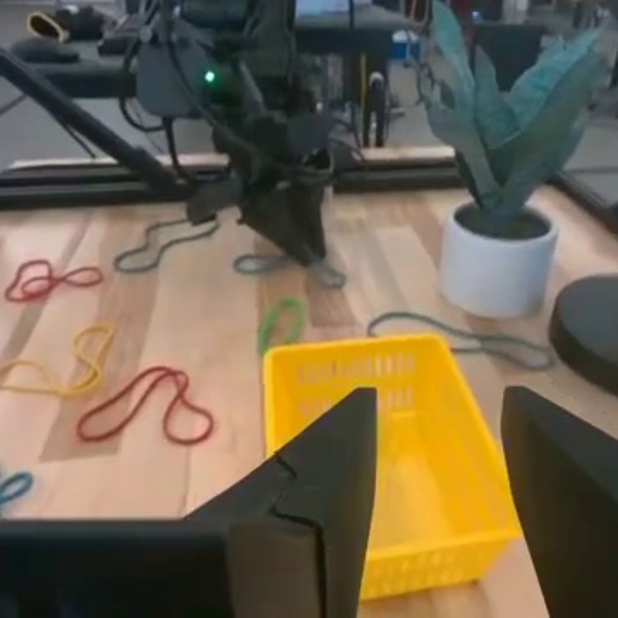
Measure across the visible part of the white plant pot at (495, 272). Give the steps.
Real span: about 9.2 cm
Edge pixels: (442, 255), (550, 267)
Span in the image = sqrt((550 - 442)^2 + (267 - 255)^2) = 109 px
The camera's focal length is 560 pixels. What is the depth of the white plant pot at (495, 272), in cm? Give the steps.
Depth = focal length * real span / span in the image = 560 * 9.2 / 109 = 47.3 cm
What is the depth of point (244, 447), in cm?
35.4
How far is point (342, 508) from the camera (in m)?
0.07
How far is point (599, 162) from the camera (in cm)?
345.7
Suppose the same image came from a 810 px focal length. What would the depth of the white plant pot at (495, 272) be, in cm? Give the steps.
Depth = focal length * real span / span in the image = 810 * 9.2 / 109 = 68.4 cm
